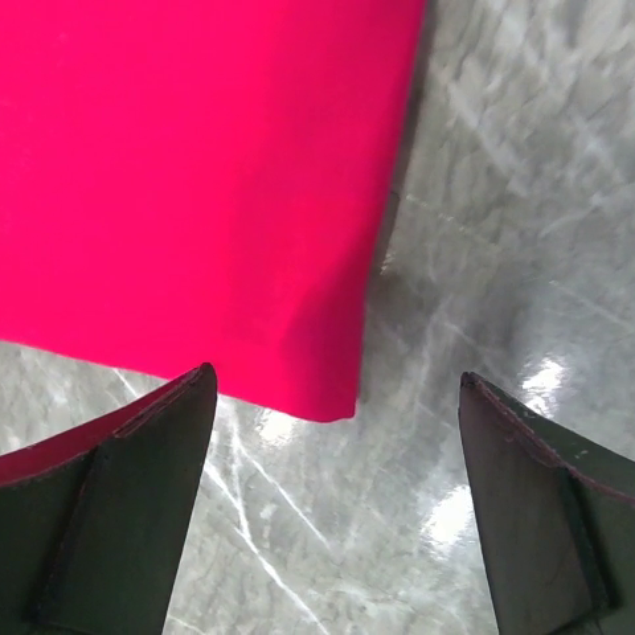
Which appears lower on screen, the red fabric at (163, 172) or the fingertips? the fingertips
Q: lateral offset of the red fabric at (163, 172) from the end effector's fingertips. left by 7.1 cm
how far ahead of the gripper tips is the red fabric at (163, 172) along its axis 9.2 cm
